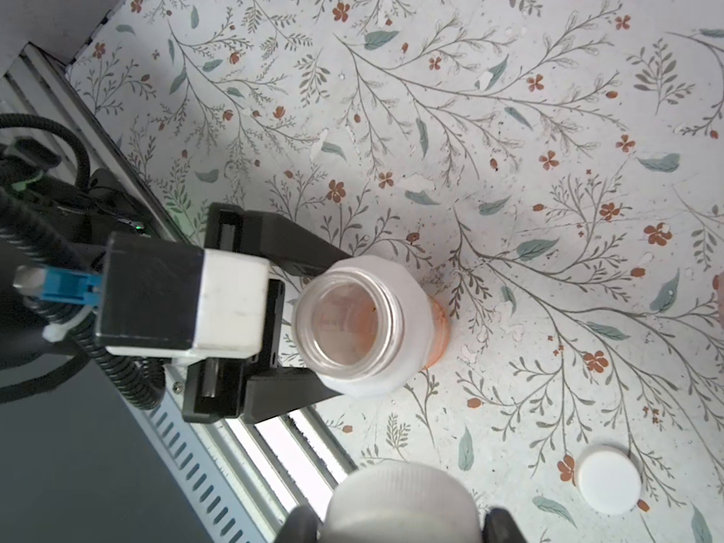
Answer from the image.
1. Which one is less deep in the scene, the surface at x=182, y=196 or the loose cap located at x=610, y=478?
the loose cap located at x=610, y=478
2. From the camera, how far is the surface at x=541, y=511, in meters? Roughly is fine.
0.27 m
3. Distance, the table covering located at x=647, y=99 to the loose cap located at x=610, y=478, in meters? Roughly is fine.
0.26 m
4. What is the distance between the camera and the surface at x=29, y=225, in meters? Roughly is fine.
0.14 m
